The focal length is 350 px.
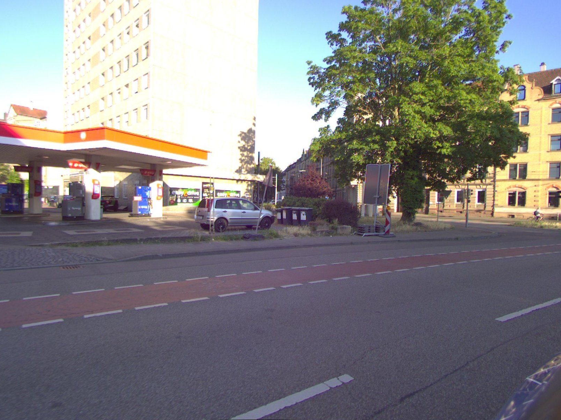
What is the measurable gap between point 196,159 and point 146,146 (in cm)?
423

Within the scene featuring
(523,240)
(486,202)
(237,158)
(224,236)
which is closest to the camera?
(224,236)

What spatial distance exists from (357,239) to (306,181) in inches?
392

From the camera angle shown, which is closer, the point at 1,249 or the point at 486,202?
the point at 1,249

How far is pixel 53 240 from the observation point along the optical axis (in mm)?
11781

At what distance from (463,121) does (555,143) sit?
1381 inches

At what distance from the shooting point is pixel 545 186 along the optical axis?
46.7m

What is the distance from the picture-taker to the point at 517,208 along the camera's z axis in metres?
48.4

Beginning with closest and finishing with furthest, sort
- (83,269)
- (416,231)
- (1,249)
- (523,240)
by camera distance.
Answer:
(83,269)
(1,249)
(523,240)
(416,231)

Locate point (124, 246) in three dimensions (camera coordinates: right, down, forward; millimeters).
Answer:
(-4989, 1129, 10847)

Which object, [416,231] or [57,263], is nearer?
[57,263]

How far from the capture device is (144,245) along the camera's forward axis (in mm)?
11433

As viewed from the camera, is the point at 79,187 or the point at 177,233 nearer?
the point at 177,233

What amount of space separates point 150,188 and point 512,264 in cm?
1969

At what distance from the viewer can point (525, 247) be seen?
47.7ft

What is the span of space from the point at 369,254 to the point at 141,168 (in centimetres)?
1634

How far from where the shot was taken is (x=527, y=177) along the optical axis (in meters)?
47.6

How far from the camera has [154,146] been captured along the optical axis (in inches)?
717

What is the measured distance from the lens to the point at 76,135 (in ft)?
53.1

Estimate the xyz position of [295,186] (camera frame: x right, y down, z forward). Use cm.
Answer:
(109, -167, 2535)

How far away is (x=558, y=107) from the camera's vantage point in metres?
48.9

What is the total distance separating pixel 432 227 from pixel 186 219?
50.8 ft

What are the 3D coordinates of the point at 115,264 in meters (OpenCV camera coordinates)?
(-4.22, 1.35, 8.67)
